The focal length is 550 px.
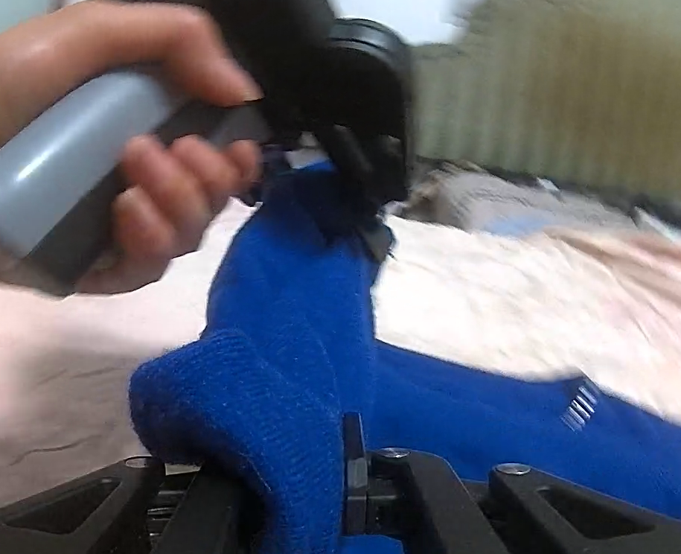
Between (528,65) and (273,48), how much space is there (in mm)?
1393

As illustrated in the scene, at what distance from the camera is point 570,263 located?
0.671m

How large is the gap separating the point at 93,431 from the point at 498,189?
3.666ft

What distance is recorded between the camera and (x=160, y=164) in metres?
0.172

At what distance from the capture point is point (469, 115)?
4.750 feet

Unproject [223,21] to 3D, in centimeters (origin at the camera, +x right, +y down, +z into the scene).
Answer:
(-4.4, -9.8, 19.3)

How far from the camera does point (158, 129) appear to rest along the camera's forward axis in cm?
17.8

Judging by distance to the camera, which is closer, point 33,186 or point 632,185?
point 33,186

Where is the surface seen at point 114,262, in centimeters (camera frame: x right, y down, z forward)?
(-7.7, -0.5, 17.8)

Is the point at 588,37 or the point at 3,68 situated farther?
the point at 588,37

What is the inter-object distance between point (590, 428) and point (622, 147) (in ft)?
4.583

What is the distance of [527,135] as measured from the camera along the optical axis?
4.787 ft

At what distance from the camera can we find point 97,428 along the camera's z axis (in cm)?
28.0

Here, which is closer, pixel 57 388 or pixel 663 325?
pixel 57 388

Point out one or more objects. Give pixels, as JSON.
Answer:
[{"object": "blue garment", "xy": [601, 453]}]

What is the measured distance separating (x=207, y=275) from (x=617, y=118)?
4.544 ft

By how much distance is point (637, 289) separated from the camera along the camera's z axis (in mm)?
583

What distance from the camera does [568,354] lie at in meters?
0.427
